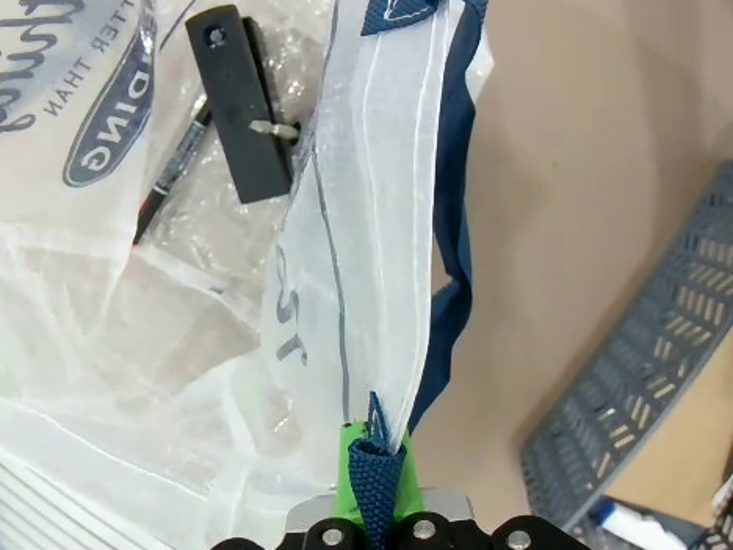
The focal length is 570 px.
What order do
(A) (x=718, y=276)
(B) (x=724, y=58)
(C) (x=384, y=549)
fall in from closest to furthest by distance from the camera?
(C) (x=384, y=549)
(A) (x=718, y=276)
(B) (x=724, y=58)

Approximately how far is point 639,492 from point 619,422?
0.502ft

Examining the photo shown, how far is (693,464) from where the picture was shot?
1.251ft

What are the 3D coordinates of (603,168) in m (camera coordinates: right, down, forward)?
(0.162, -0.074, 0.364)

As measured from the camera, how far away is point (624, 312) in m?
0.375

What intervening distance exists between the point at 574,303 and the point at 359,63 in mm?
305

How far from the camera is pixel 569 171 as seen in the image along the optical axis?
1.201ft

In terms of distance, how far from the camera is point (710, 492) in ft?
1.258

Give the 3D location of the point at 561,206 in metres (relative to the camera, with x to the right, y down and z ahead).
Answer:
(0.131, -0.047, 0.370)

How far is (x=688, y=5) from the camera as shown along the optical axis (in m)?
0.340

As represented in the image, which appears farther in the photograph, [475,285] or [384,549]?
[475,285]

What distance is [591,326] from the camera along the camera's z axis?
37.8 cm

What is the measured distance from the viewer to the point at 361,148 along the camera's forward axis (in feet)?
0.386

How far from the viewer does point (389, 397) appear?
0.116m

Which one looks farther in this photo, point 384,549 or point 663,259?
point 663,259

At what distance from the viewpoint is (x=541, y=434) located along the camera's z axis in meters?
0.375

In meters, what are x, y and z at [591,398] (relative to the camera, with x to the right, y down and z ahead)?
(0.143, 0.075, 0.337)

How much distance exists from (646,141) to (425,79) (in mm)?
314

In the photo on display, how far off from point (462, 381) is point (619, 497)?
16.0 cm

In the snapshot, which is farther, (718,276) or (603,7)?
(603,7)

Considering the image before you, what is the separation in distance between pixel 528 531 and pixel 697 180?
354 millimetres

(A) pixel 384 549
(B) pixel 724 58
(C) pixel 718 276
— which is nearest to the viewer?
(A) pixel 384 549

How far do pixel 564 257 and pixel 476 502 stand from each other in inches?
7.47
